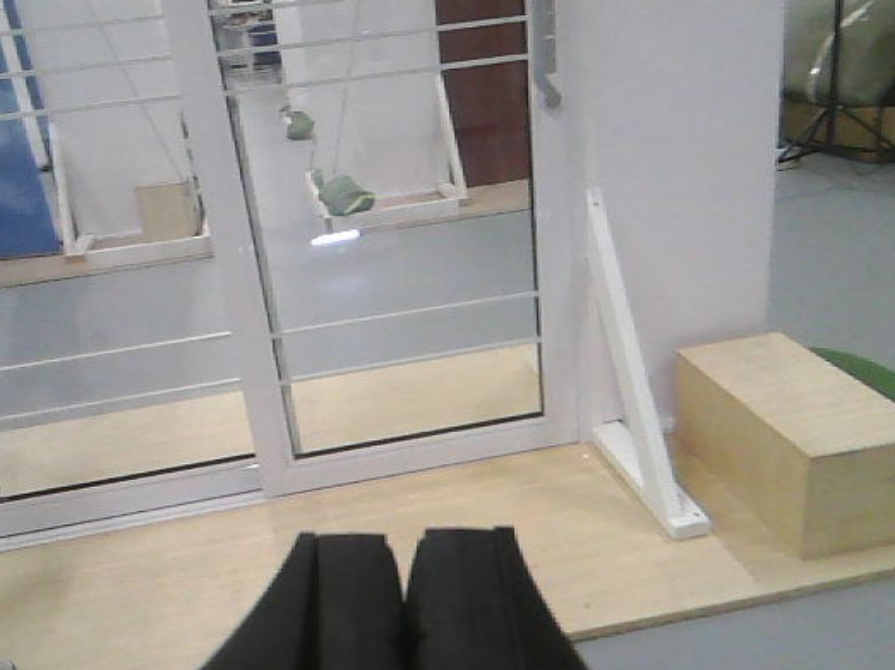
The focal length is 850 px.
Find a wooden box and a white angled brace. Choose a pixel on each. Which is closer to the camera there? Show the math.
Wooden box: at (806, 439), depth ≈ 144.1 cm
White angled brace: at (635, 393), depth ≈ 166.3 cm
Comparison: 144.1 < 166.3
Answer: wooden box
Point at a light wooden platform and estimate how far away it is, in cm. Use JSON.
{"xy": [218, 583], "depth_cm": 161.1}
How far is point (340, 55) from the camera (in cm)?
157.2
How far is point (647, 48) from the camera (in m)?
1.661
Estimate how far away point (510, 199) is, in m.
1.743
